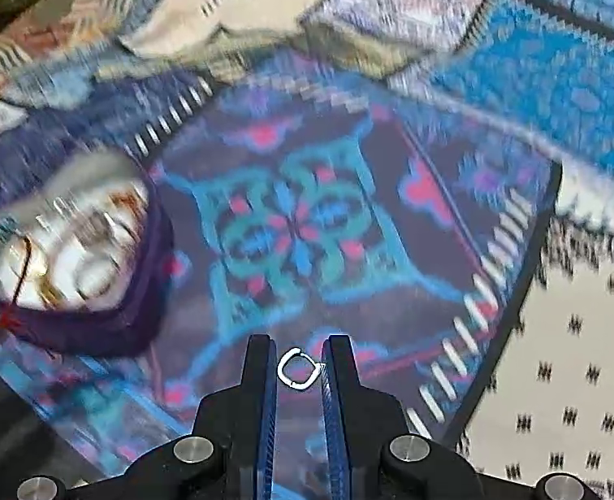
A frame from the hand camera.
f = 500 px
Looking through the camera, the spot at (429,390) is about 18.7 cm away.
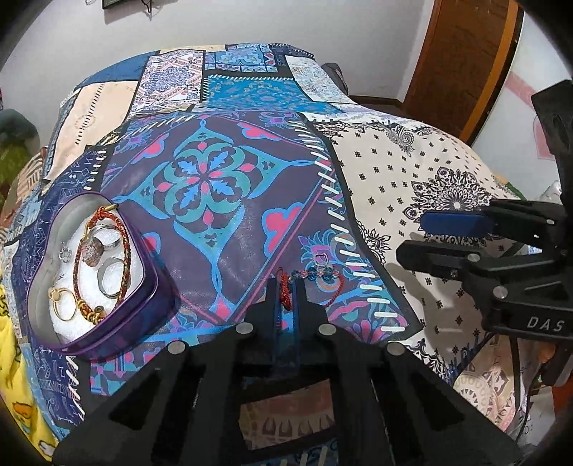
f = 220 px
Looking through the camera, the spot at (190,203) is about 13.5 cm away.
